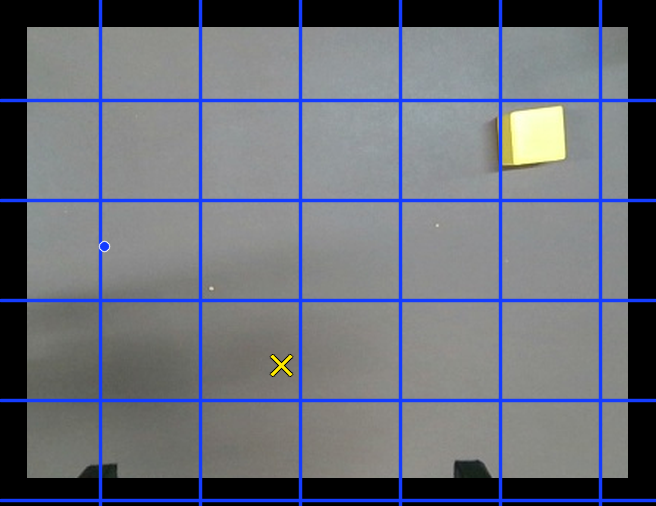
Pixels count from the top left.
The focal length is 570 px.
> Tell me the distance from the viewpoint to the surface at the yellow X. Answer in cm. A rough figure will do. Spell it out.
Sixty-two centimetres
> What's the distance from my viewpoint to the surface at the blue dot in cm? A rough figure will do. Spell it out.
Sixty centimetres
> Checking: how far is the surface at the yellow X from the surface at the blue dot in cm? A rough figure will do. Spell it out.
Twenty-three centimetres
